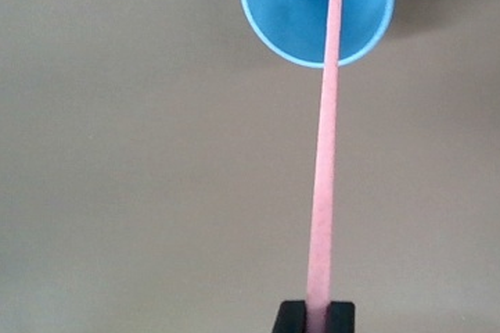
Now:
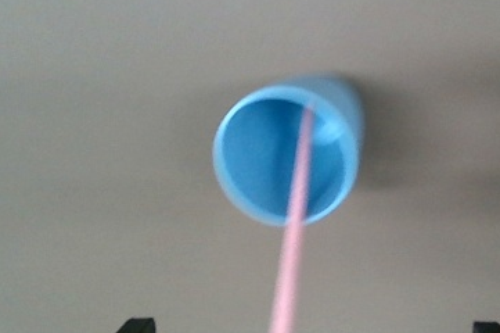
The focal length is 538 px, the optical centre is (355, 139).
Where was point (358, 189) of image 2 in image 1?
[399, 36]
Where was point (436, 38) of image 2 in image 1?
out of view
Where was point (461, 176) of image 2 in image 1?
out of view
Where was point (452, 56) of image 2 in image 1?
out of view
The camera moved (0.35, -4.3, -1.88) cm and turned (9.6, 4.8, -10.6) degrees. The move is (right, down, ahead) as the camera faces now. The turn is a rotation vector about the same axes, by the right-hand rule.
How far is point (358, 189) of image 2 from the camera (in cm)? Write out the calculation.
Same point in image 1: (399, 36)
Lens distortion: small
With the camera's turn undone = (399, 36) rotated by (-9.6, -4.8, 10.6) degrees = (363, 133)
Disparity in y = 133 - 189 = -56 px
Pixels from centre = 133 - 139 = -6 px
Depth = (focal length * move down - pixels from centre * move ahead) / disparity = (538 * (-4.3) - (-6) * (-1.88)) / (-56) = (-2313.4 - 11.28) / (-56) = -2324.68 / (-56) = 41.5 cm
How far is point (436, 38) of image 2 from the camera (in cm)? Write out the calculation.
Same point in image 1: out of view, so can't triangulate
Depth by eye ≈ 36.5 cm
